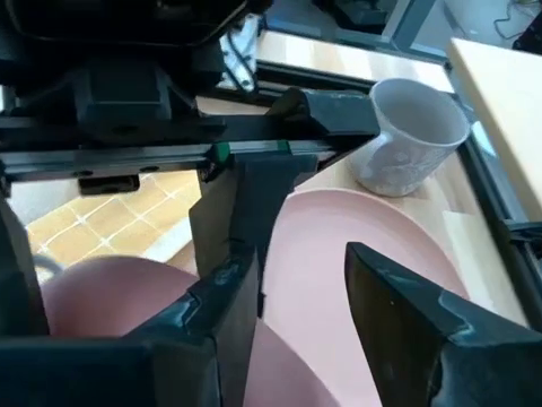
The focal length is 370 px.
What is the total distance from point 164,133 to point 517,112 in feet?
2.282

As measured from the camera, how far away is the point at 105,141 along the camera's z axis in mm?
110

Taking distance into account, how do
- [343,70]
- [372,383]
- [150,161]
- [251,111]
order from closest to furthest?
[150,161] < [372,383] < [251,111] < [343,70]

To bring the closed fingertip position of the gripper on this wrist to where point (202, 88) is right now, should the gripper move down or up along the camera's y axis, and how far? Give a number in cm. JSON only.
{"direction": "up", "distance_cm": 5.6}

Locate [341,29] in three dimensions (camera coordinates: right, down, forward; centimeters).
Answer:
(43.4, -107.0, 225.0)

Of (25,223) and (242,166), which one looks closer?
(242,166)

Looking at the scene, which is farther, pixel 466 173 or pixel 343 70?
pixel 343 70

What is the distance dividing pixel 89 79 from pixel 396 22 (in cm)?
245.5

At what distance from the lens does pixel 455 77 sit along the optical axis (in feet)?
2.354

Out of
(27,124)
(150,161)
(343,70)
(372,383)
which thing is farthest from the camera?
(343,70)

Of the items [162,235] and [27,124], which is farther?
[162,235]

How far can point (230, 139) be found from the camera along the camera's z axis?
0.128 metres

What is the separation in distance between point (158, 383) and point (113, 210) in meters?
0.301

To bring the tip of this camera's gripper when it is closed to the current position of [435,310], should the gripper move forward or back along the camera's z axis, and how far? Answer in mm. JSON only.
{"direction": "back", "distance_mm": 44}

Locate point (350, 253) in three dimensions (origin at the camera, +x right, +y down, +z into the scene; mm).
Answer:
(21, 13, 98)

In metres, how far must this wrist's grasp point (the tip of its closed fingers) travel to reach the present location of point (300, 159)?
0.035

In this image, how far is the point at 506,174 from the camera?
0.538 metres

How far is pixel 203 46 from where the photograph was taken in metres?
0.112

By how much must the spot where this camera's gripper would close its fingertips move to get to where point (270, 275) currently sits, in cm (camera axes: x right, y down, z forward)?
(-0.8, 4.1, 19.5)

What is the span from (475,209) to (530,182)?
0.133m

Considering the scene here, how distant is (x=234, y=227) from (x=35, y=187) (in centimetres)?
30.3

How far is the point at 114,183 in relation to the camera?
12.7 cm

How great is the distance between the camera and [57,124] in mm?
101

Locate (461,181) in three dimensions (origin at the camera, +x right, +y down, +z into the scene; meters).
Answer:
(0.243, -0.028, 0.471)

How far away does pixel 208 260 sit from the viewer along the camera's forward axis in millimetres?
139

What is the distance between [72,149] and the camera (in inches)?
4.24

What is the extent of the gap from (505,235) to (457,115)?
142 mm
